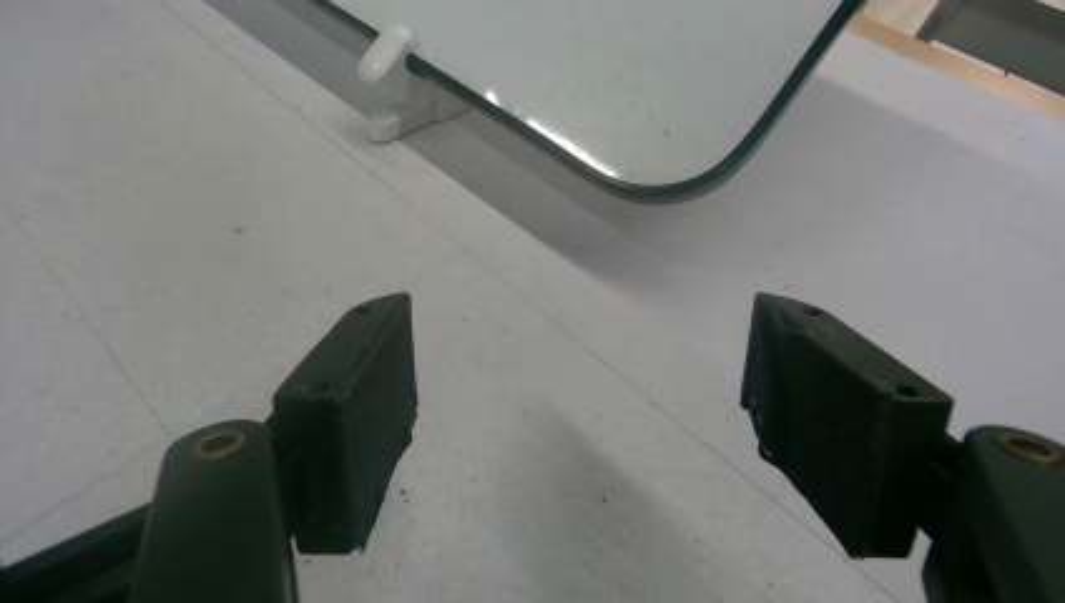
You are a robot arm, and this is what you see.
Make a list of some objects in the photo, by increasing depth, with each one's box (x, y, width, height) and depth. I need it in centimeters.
- clear glass panel: [334, 0, 525, 193], 15.6 cm
- white plastic bracket: [357, 28, 113, 115], 19.9 cm

